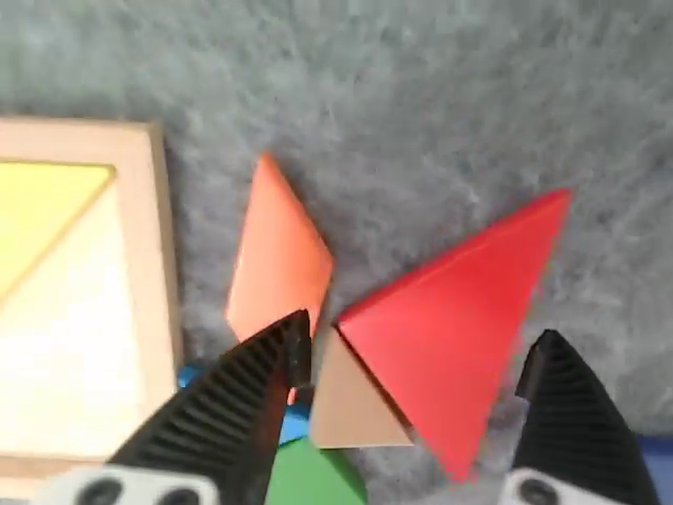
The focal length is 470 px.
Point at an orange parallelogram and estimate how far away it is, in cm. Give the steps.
Position in the image: (277, 264)
Endpoints: (240, 244), (332, 263)
Apparent size = sqrt((332 - 240)^2 + (263 - 244)^2) = 94 px
True size: about 2.6 cm
Depth = focal length * true size / apparent size = 470 * 2.6 / 94 = 13.0 cm
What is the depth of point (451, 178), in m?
0.132
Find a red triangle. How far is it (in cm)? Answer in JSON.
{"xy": [453, 310], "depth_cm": 13.5}
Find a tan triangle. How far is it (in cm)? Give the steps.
Position in the image: (353, 406)
Endpoints: (309, 431), (375, 383)
Apparent size = sqrt((375 - 309)^2 + (431 - 383)^2) = 82 px
True size: about 2.6 cm
Depth = focal length * true size / apparent size = 470 * 2.6 / 82 = 14.9 cm
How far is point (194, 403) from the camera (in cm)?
9.0
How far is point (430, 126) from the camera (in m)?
0.128
